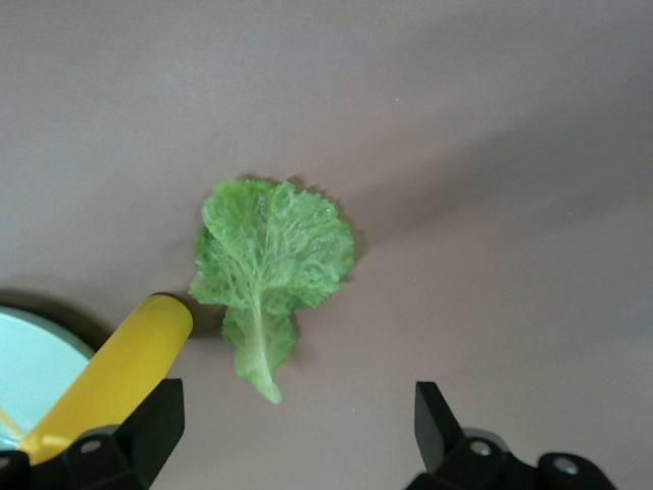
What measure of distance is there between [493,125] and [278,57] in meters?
0.142

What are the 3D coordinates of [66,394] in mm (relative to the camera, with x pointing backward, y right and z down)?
(-227, -152, 86)

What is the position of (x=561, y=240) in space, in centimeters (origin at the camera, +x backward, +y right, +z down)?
(-28.2, 16.7, -0.5)

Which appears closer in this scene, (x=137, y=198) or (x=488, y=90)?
(x=488, y=90)

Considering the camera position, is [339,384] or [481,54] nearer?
[481,54]

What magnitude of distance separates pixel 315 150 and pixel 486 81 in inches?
4.48

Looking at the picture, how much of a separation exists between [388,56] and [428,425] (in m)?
0.204

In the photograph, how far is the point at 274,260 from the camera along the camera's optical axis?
0.918ft

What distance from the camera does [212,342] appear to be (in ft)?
1.113

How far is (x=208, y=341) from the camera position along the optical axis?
339 mm

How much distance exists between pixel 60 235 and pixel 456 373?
1.114 feet

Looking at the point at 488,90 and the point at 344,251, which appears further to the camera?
the point at 344,251

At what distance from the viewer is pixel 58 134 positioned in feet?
0.877

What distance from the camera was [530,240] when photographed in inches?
11.15

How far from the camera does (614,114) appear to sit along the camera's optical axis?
0.802 feet

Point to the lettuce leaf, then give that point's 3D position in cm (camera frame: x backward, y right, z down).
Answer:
(270, 255), at (-27.9, -4.1, 0.6)

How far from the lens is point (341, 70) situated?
24.2 cm

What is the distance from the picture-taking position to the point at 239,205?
0.266 metres
